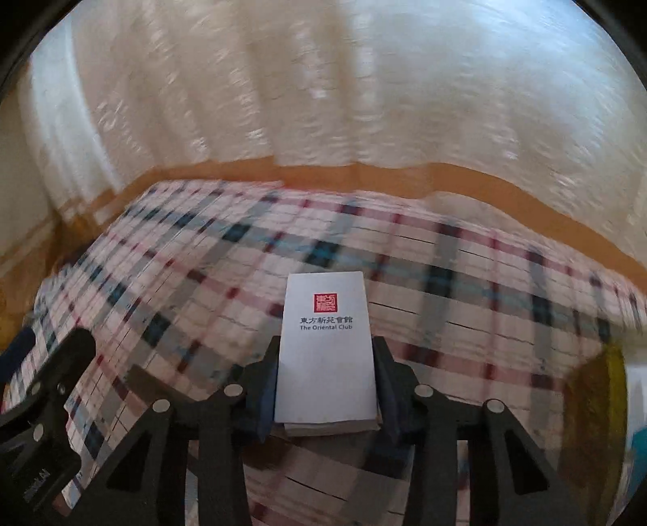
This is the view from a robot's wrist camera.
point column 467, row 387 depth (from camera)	4.2 inches
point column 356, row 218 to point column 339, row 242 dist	1.2 inches
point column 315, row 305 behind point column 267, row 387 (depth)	1.5 inches
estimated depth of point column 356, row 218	7.9 inches
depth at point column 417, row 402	2.7 inches
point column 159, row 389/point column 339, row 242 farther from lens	Point column 339, row 242
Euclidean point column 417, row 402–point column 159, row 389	5.7 inches
